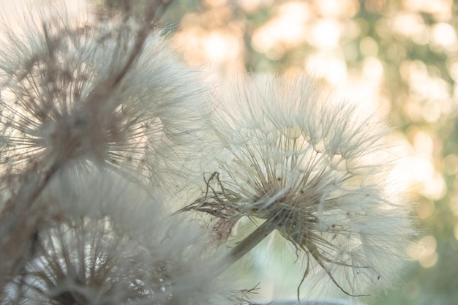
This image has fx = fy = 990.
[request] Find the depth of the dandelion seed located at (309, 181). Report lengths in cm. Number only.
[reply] 30.2
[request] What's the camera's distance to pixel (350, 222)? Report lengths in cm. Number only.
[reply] 30.4
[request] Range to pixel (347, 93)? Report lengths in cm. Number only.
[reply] 31.0
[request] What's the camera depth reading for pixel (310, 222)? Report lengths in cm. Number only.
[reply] 30.3
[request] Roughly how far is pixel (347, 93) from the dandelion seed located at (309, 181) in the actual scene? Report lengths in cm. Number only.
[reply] 3.1
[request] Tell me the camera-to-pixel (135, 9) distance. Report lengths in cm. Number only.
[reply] 27.2
